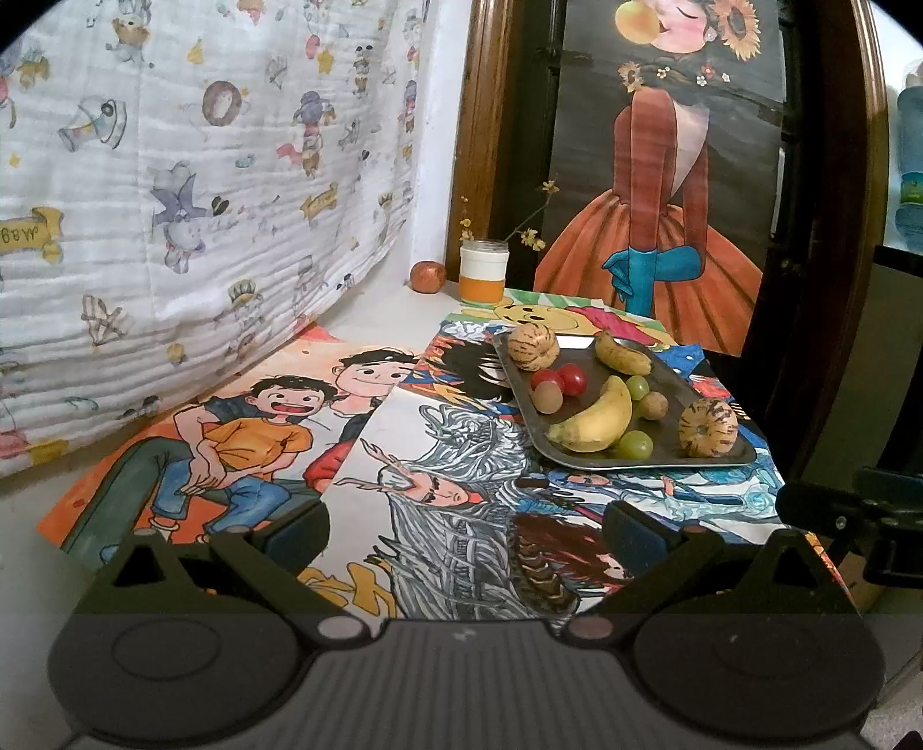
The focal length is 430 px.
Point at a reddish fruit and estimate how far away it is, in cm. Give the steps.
Location: (427, 277)
Opposite edges: (409, 274), (445, 280)
Span in the image = √((445 − 409)² + (280 − 274)²) = 36 px
True span ≈ 6.6 cm
Distance from the camera = focal length × true span / span in the image = 430 × 6.6 / 36 = 78.8 cm
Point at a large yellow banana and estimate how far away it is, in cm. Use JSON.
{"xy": [600, 419], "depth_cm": 31.1}
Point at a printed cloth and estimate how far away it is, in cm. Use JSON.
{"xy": [173, 173], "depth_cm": 19.4}
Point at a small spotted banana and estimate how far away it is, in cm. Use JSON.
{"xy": [623, 352], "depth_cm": 46.7}
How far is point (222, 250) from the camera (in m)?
0.264
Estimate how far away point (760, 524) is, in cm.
24.8
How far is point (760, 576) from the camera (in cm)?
6.3
